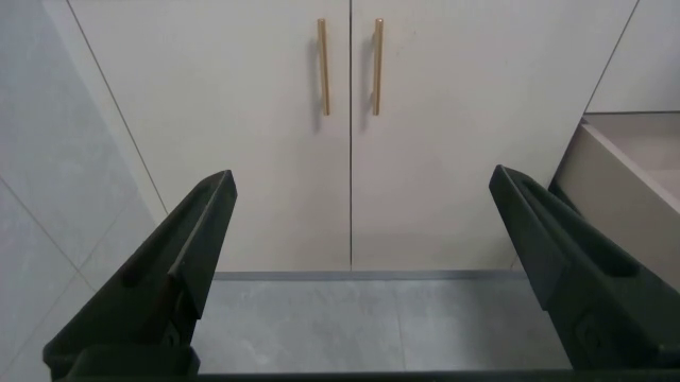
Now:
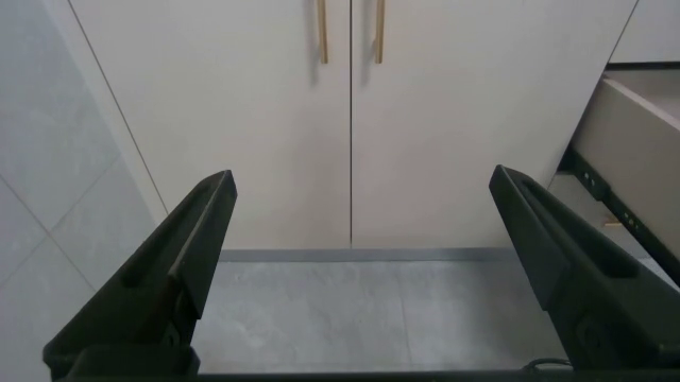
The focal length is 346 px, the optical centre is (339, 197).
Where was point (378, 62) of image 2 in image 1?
[376, 112]
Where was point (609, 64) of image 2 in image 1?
[586, 112]
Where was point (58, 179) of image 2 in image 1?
[85, 220]
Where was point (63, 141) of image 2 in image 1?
[88, 185]
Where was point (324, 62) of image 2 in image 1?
[326, 112]
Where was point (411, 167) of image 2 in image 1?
[407, 199]
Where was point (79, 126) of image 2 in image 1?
[102, 169]
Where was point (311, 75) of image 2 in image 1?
[314, 122]
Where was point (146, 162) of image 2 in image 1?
[160, 196]
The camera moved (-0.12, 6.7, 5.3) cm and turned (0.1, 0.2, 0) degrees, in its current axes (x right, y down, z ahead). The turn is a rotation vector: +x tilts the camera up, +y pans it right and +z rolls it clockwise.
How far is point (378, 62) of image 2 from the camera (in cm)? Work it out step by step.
Same point in image 1: (376, 112)
Lens distortion: small
Corrected for the turn = (376, 112) rotated by (-0.1, -0.2, 0) degrees = (375, 113)
Shift in y = 113 - 62 = 51 px
Pixels from centre = 113 - 197 = -84 px
Depth = (focal length · move down - pixels from centre · move ahead) / shift = (346 · 6.7 - (-84) · 5.3) / 51 = (2318.2 - (-445.2)) / 51 = 2763.4 / 51 = 54.2 cm
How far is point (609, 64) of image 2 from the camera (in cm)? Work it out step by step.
Same point in image 1: (586, 112)
Lens distortion: too large to triangulate
Estimated depth ≈ 56.8 cm
